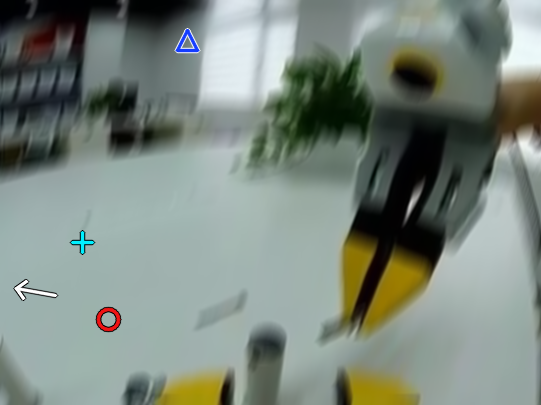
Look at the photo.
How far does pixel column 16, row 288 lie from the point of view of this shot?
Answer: I'd say 23.8 centimetres.
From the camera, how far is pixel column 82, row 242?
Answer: I'd estimate 35.3 centimetres.
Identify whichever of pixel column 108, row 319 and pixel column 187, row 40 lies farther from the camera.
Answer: pixel column 187, row 40
